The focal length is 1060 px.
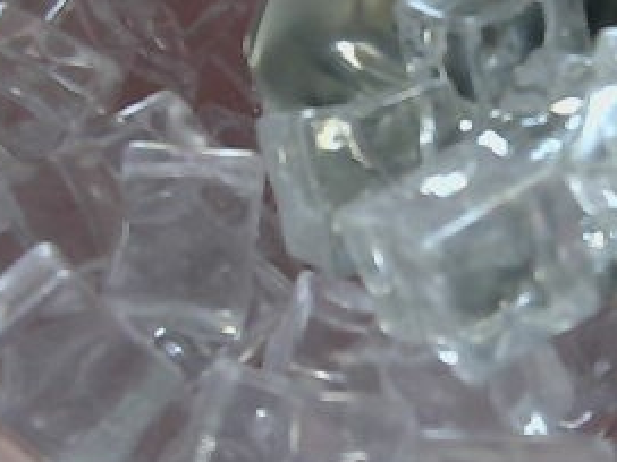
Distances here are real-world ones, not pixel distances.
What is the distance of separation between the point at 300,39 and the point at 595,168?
75mm

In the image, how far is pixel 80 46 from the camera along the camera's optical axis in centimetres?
20.4

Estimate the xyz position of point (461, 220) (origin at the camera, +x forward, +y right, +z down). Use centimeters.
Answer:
(14.3, 2.1, -0.1)

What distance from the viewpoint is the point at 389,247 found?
14.9cm

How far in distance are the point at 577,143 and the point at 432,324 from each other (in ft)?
0.106

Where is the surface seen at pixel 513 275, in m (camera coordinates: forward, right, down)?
(0.143, 0.028, 0.006)

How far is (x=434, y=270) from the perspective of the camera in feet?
0.473

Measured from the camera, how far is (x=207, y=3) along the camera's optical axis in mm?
229

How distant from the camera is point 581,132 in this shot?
14.6cm

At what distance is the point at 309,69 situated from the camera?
0.199 metres

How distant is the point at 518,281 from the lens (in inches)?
5.67

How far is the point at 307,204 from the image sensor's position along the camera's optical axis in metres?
0.166

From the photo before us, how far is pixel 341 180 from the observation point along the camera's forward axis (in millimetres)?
164

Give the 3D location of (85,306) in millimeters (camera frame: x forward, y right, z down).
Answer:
(146, -30, 10)
